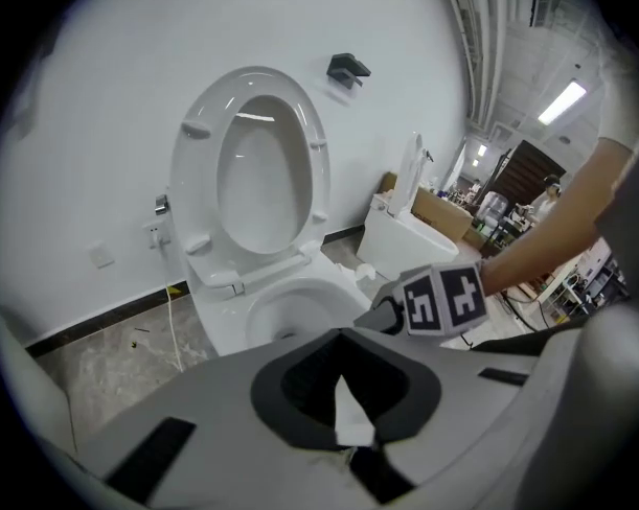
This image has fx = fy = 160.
> Give me the range from the camera to the spot at (222, 300).
Roughly 316 millimetres
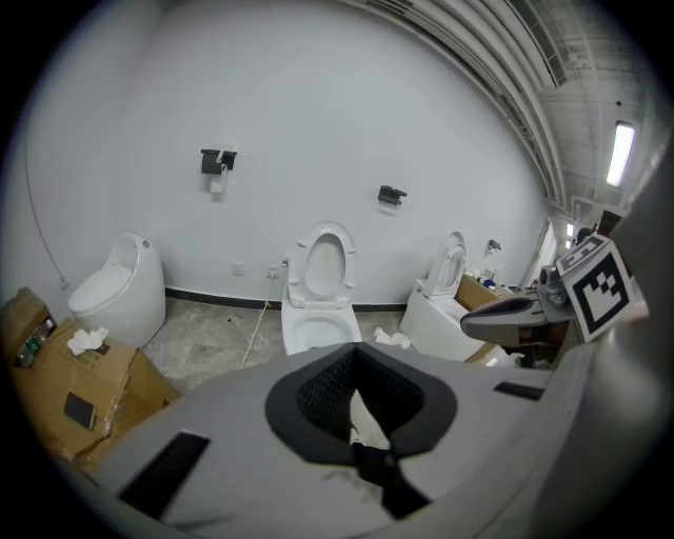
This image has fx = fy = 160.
> Give me the range from the camera to the spot at (490, 298).
Roughly 992 millimetres
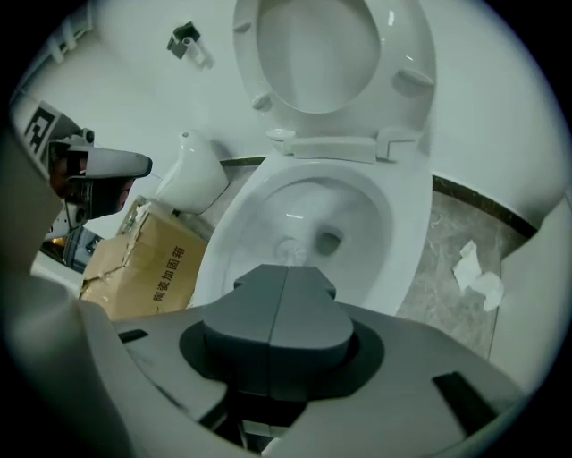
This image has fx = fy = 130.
> Give me the range from the camera to the spot at (374, 298).
Roughly 121 millimetres
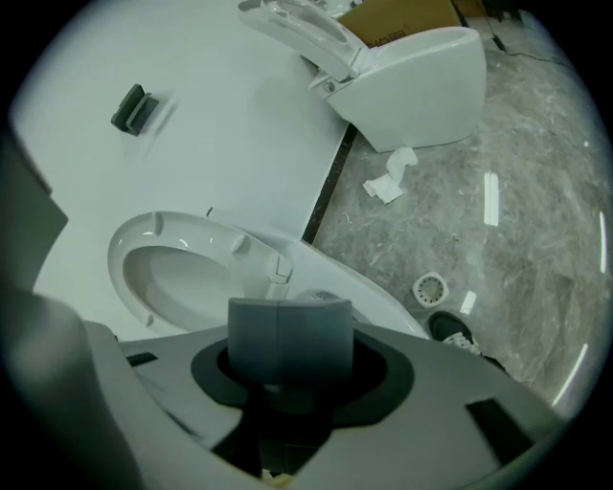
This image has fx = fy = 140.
> Give me the range from the camera to the spot at (252, 157).
Roughly 575 millimetres
